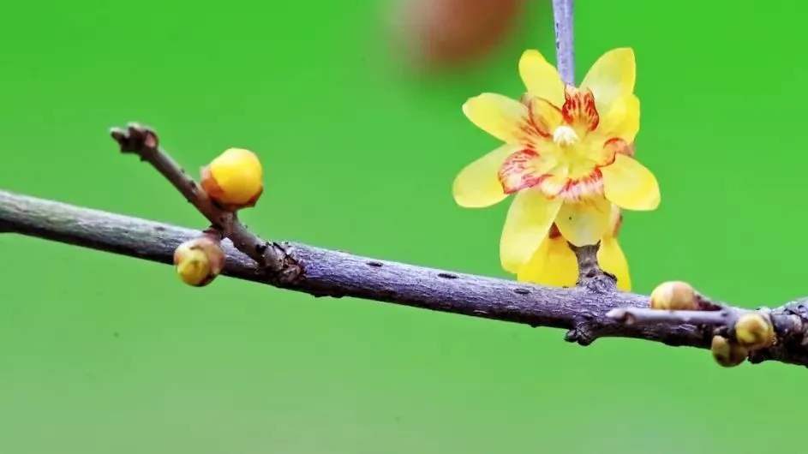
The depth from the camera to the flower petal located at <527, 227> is 177 mm.
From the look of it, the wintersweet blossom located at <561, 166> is 179 mm from the camera.
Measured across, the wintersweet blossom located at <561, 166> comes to 22 mm.
